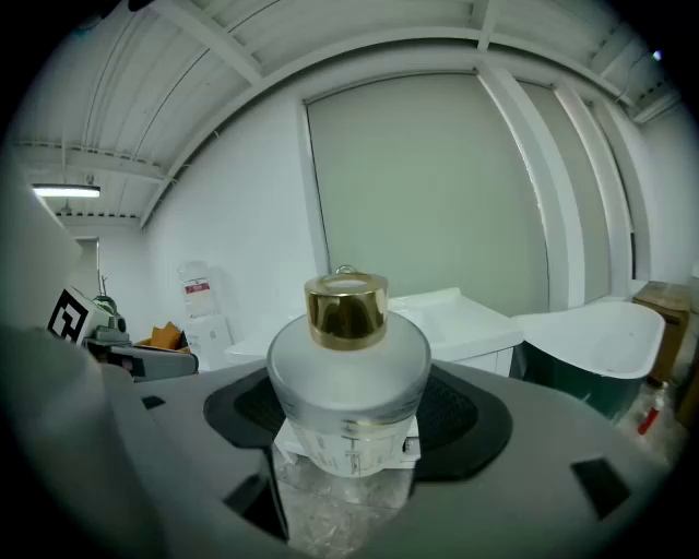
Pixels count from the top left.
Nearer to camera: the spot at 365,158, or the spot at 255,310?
spot at 365,158
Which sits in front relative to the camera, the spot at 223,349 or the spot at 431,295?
spot at 431,295
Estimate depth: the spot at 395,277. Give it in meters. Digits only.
1.019
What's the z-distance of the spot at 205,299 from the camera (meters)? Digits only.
1.116
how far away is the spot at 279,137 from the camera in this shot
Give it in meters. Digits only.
0.936
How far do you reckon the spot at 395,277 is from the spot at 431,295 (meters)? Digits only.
0.255
